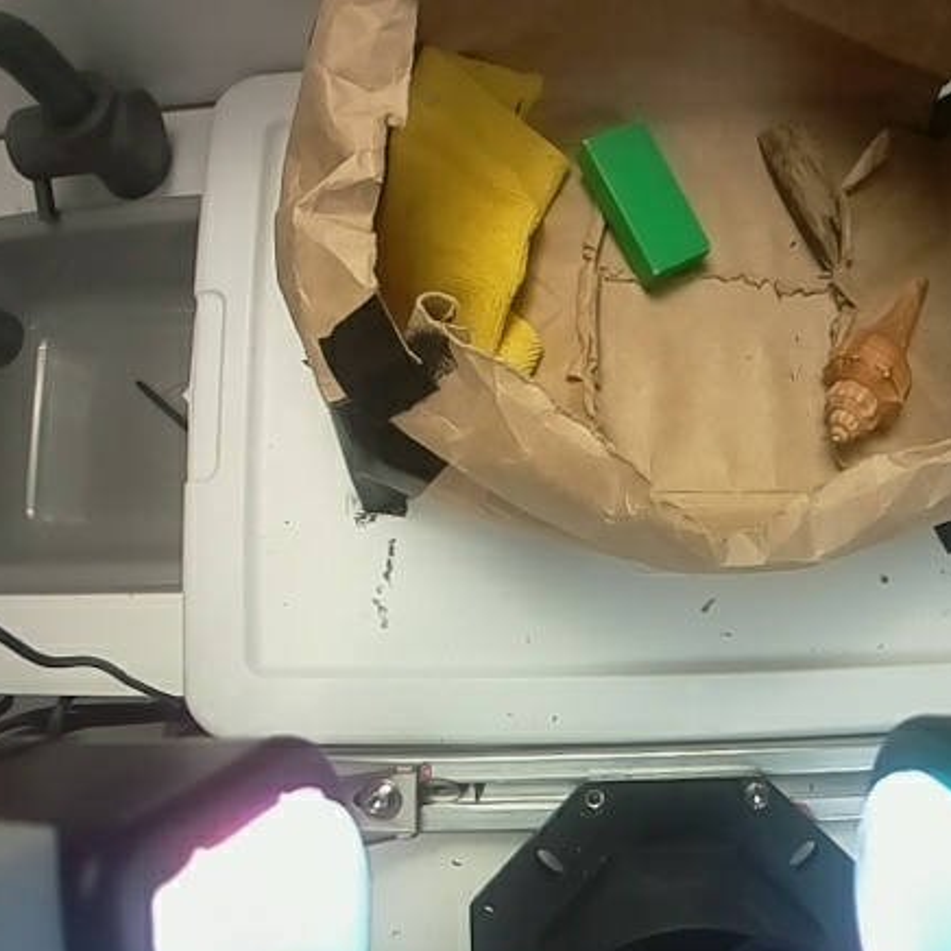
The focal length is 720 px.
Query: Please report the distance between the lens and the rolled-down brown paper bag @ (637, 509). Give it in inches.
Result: 6.4
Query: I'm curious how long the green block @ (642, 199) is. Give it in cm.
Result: 6.3
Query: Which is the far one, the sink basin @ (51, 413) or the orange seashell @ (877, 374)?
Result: sink basin
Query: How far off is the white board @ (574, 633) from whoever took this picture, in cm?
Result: 28.2
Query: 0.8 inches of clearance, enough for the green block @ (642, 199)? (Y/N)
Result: N
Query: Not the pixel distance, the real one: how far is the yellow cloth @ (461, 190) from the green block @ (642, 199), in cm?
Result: 7.0
